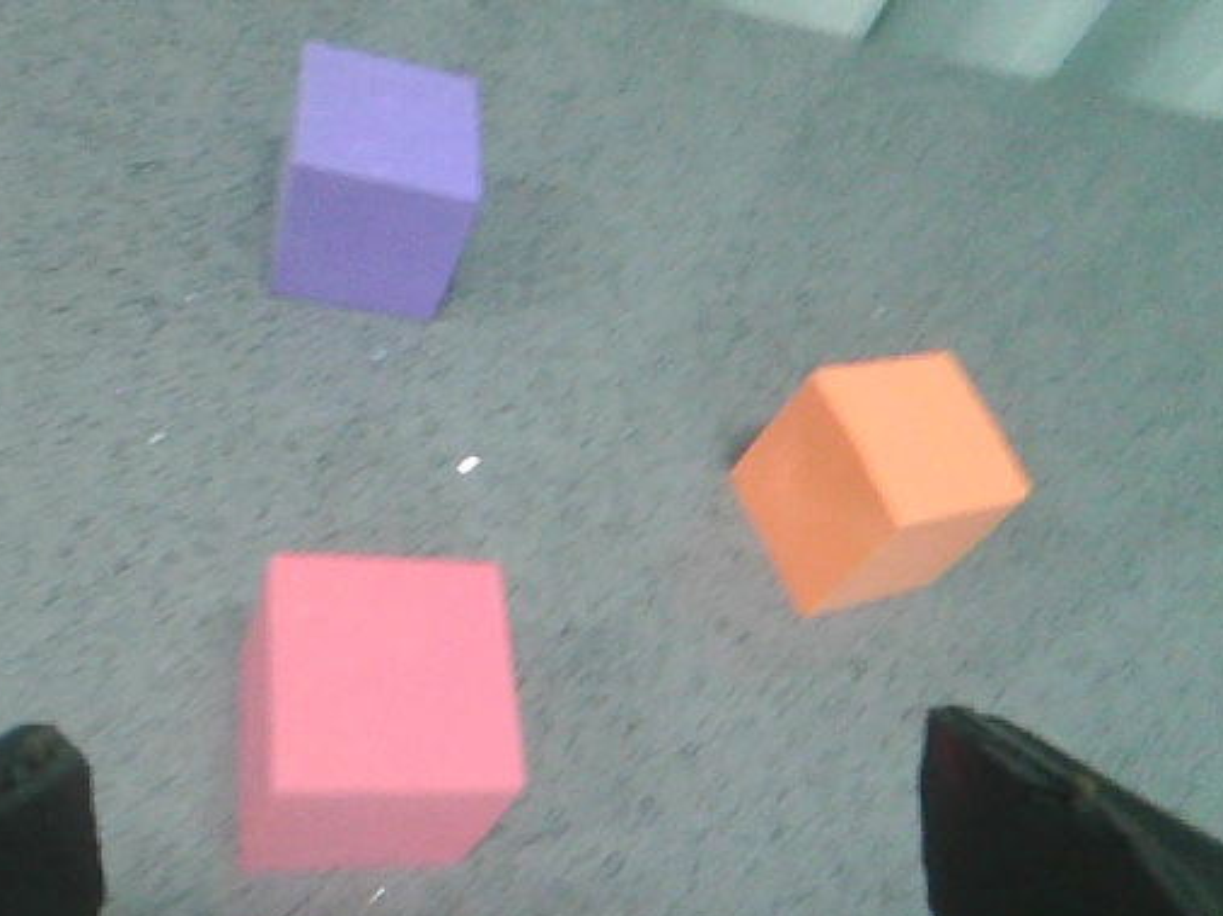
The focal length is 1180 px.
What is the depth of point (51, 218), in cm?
40.6
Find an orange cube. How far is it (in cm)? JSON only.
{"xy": [883, 477], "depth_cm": 36.9}
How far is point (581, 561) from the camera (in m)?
0.39
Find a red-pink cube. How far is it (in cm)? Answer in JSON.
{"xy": [378, 706], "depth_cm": 27.8}
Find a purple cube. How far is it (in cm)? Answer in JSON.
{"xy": [378, 182], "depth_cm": 37.5}
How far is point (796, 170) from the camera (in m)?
0.55
